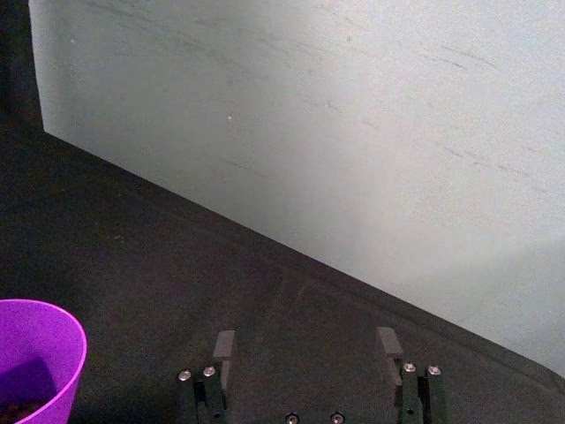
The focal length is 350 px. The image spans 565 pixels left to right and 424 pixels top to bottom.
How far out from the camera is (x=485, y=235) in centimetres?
63.3

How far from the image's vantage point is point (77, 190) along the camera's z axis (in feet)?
1.284

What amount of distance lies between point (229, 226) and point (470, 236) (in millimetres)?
470

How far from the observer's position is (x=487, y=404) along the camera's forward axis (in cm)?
31.5

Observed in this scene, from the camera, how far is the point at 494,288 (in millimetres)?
663

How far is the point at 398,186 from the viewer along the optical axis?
2.137 feet

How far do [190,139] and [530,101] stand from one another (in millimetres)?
625

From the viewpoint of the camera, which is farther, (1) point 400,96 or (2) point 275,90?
(2) point 275,90

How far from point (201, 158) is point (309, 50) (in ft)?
1.042

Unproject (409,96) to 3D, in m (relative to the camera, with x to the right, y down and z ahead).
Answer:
(0.217, -0.198, 0.591)

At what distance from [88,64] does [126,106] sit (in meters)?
0.125

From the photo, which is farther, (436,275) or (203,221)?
(436,275)

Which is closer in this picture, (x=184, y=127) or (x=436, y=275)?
(x=436, y=275)

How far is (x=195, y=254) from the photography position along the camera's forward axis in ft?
1.176

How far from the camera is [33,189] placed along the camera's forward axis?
0.370m

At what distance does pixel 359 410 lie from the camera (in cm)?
26.1

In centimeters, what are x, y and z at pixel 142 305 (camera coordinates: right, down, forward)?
(-11.4, 7.6, 28.4)
